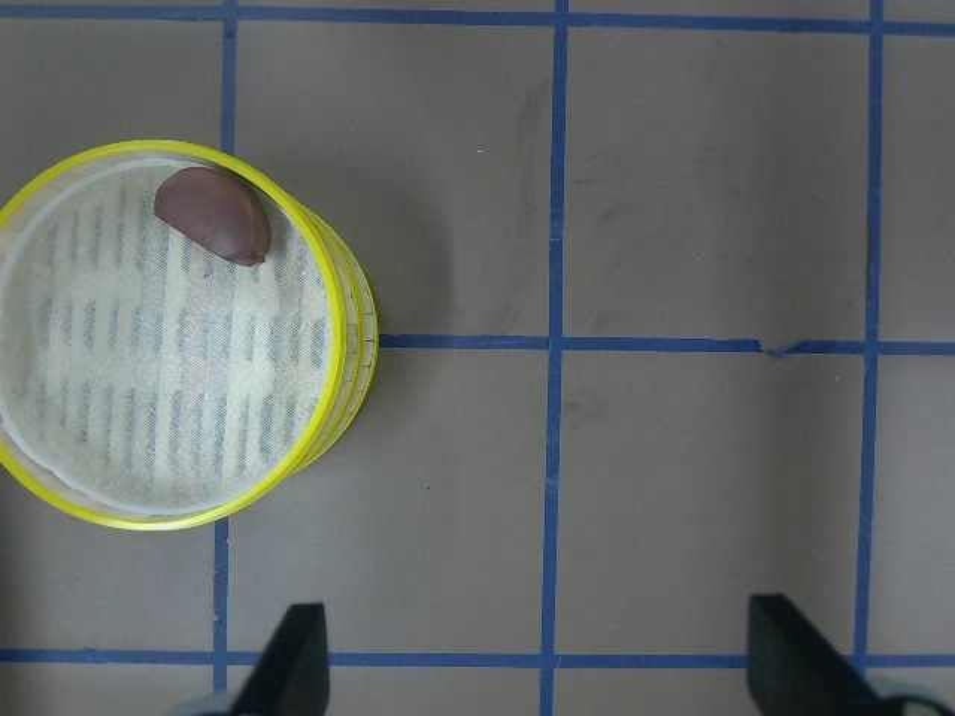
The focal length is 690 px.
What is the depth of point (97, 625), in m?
0.51
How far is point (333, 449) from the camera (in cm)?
51.0
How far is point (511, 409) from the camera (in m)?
0.51
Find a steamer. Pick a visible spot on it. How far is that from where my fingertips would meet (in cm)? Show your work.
Where the fingertips would meet: pixel (533, 612), depth ≈ 16.0 cm
Steamer: pixel (354, 349), depth ≈ 42.6 cm
Forward = object depth - fingertip depth = 42.6 - 16.0 = 26.6 cm
Right of the fingertips ≈ -9.2 cm
Down from the fingertips ≈ -6.2 cm
Distance = √(forward² + right² + down²) = √(26.6² + (-9.2)² + (-6.2)²) = 28.8 cm
